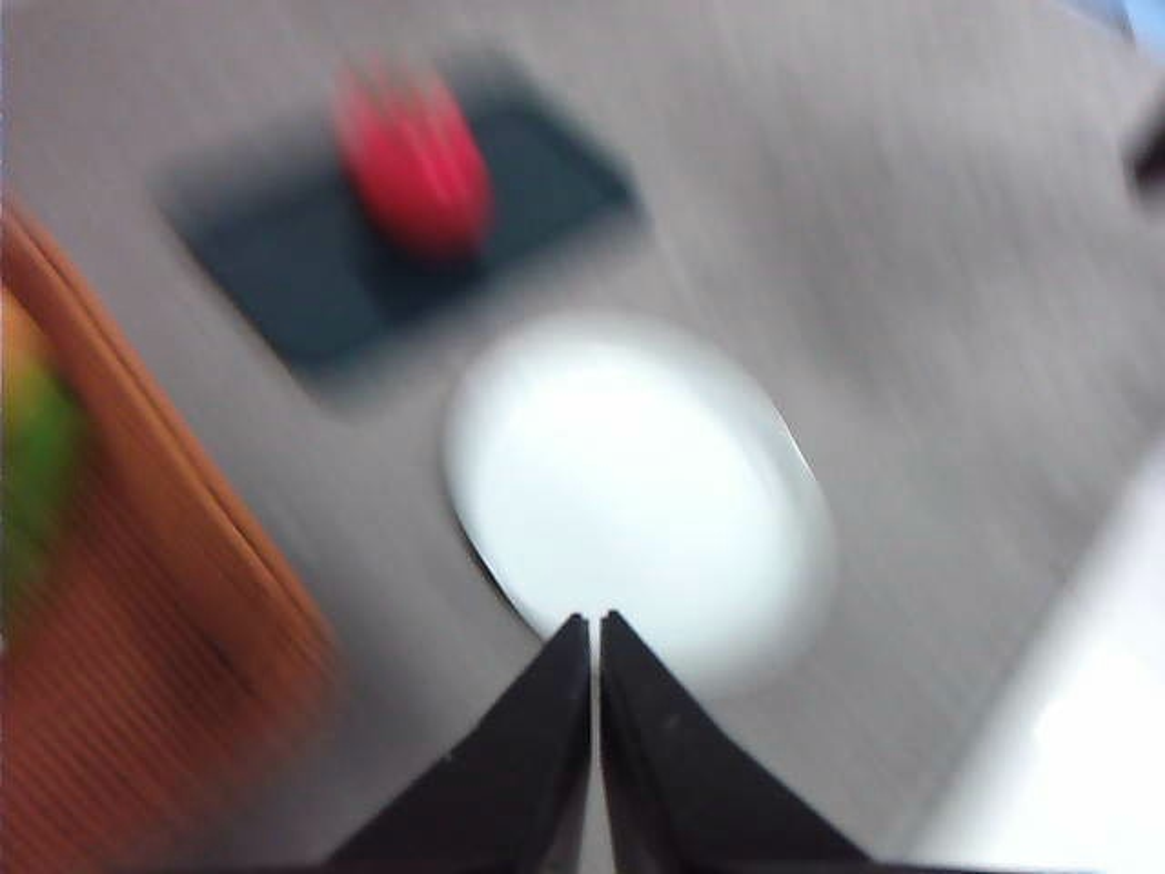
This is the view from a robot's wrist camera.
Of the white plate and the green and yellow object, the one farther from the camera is the white plate.
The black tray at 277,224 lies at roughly 0.521 meters from the camera.
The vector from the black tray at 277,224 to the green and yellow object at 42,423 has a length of 0.202 meters.
